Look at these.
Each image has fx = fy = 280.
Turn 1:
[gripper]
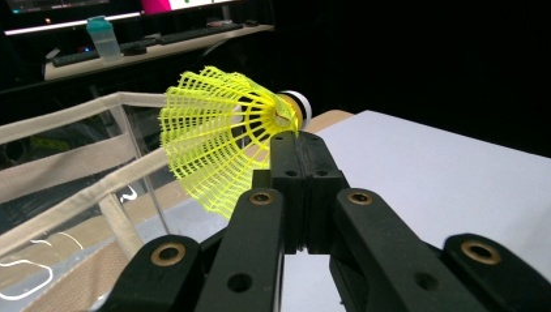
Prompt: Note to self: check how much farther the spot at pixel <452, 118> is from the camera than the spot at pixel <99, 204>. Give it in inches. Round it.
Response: 32 inches

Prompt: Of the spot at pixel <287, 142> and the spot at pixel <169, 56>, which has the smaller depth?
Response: The spot at pixel <287, 142>

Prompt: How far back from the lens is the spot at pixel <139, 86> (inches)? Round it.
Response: 56 inches

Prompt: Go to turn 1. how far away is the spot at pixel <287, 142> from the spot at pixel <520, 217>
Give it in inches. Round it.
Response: 15 inches

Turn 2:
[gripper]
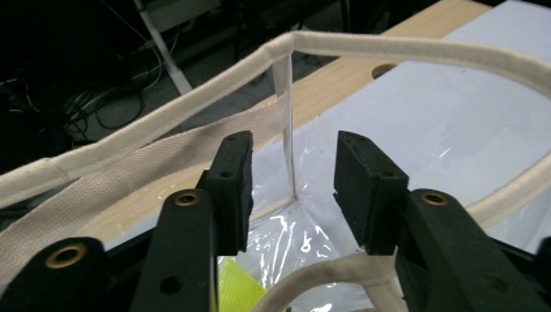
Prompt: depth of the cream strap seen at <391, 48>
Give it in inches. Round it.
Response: 5 inches

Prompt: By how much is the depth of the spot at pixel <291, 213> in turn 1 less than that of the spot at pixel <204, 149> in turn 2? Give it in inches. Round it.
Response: 3 inches

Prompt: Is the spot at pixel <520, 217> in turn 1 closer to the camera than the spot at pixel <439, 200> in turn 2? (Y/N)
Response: N

